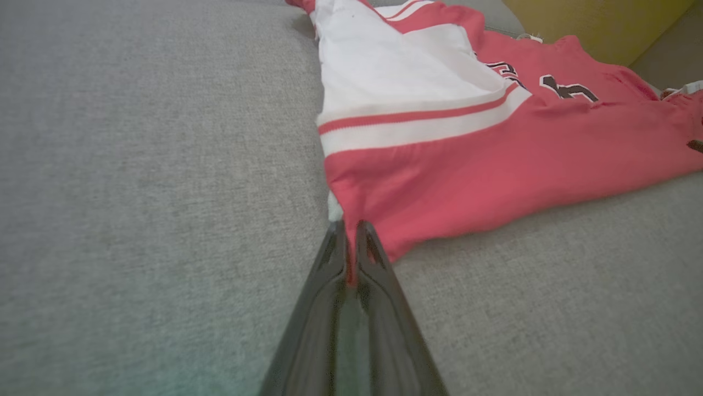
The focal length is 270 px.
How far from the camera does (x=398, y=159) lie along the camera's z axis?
112 mm

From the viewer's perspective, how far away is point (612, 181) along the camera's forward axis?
0.516 ft

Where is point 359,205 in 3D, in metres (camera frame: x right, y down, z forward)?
(0.003, -0.001, 0.105)

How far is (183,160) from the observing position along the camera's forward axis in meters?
0.107

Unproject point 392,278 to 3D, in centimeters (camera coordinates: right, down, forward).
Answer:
(1.2, 2.0, 7.6)

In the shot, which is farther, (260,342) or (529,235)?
(529,235)

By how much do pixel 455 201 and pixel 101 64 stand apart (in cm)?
18.8

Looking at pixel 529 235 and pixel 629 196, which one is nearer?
pixel 529 235

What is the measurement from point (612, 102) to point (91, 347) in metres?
0.373

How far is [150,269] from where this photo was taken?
8.3 centimetres

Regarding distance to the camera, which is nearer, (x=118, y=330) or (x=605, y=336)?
(x=118, y=330)

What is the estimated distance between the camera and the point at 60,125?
10.4 centimetres

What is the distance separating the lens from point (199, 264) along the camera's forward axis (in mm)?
88

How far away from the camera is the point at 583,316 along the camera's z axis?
11.3cm

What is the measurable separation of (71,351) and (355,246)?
0.086 meters

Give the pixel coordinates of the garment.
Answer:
(495, 160)

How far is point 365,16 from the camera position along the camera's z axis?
0.535ft

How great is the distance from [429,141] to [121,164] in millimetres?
125
